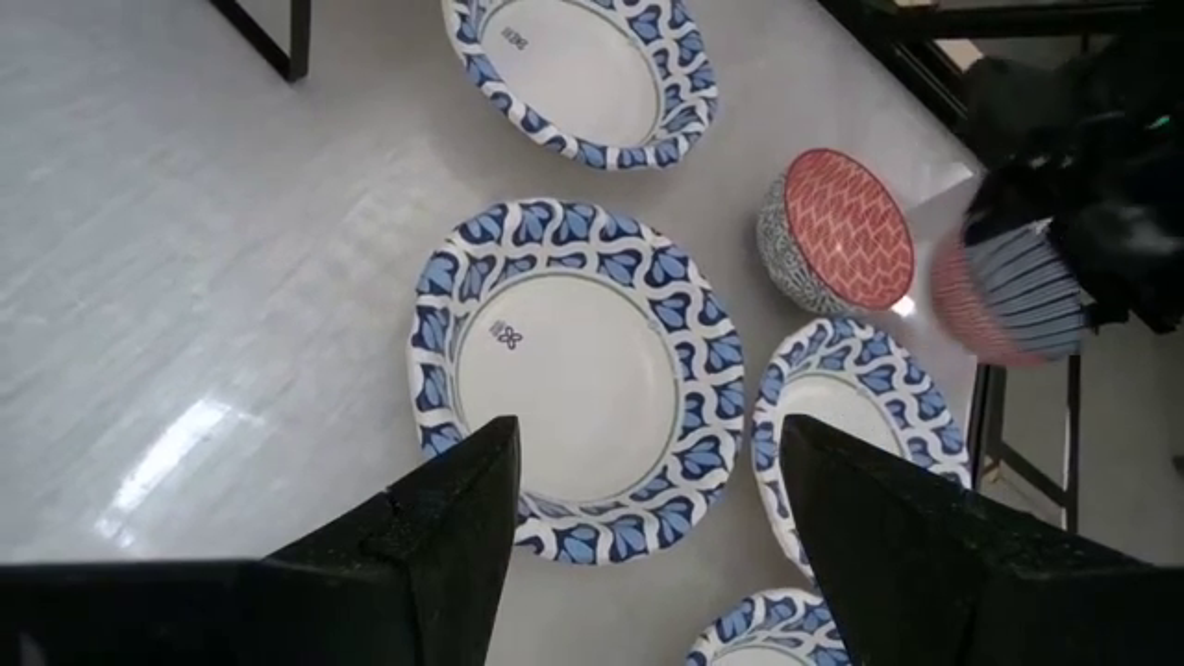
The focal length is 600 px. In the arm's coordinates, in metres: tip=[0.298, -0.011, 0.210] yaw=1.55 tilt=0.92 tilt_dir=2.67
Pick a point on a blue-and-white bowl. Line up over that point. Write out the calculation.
Blue-and-white bowl: pixel (589, 67)
Going straight down, the gripper lands at: (400, 553)
Gap right in the picture ≈ 0.075 m
Gap up in the picture ≈ 0.321 m
Picture right, in the arm's axes = (cos(yaw), sin(yaw)) = (cos(1.55), sin(1.55)) = (0.021, 1.000)
Picture up, in the arm's axes = (-sin(yaw), cos(yaw)) = (-1.000, 0.021)
Move = gap right × picture right + gap up × picture up = 0.075 × (0.021, 1.000) + 0.321 × (-1.000, 0.021) = (-0.319, 0.082) m
Goal = tip + move = (0.298, -0.011) + (-0.319, 0.082) = (-0.021, 0.071) m
Distance to move = √((-0.319)² + 0.082²) = 0.329 m
Lined up to begin with (within 0.02 m)? 0.329 ≥ 0.02, so no
